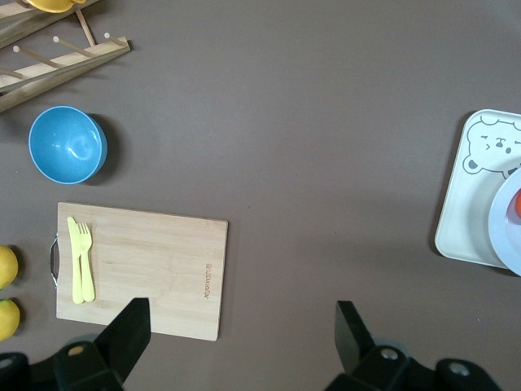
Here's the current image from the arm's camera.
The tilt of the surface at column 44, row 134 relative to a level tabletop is 51 degrees.
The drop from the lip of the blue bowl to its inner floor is 40 millimetres.
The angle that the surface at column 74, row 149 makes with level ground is 10 degrees.
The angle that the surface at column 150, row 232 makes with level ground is 1 degree.
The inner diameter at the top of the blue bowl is 122 millimetres.
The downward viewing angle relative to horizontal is 83 degrees.
